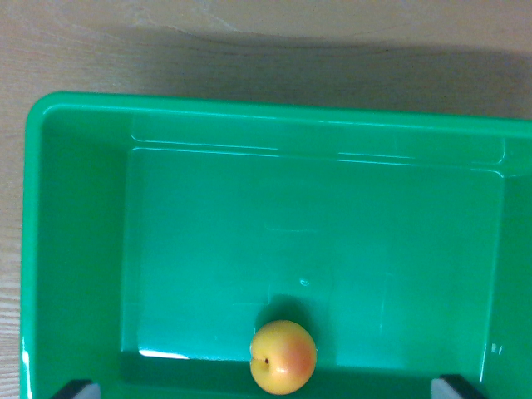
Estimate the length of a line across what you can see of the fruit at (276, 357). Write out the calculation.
True span ≈ 5.6 cm
Edges: (252, 357), (316, 357)
Span in the image = 316 − 252 = 64 px
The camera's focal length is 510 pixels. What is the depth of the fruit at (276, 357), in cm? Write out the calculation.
Depth = focal length × true span / span in the image = 510 × 5.6 / 64 = 44.6 cm
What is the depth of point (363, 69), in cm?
46.1
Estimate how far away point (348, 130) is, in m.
0.353
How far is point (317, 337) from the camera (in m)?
0.481
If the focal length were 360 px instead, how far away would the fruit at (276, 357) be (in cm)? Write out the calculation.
Depth = focal length × true span / span in the image = 360 × 5.6 / 64 = 31.5 cm
